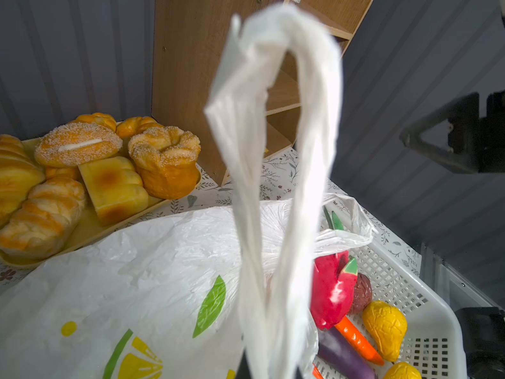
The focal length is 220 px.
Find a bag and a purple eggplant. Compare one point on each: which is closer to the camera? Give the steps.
Bag: at (147, 308), depth ~ 21.3 cm
Purple eggplant: at (335, 351), depth ~ 31.8 cm
Depths: 21.3 < 31.8
Answer: bag
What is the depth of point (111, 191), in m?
0.332
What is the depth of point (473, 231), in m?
0.567
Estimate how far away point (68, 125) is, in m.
0.329
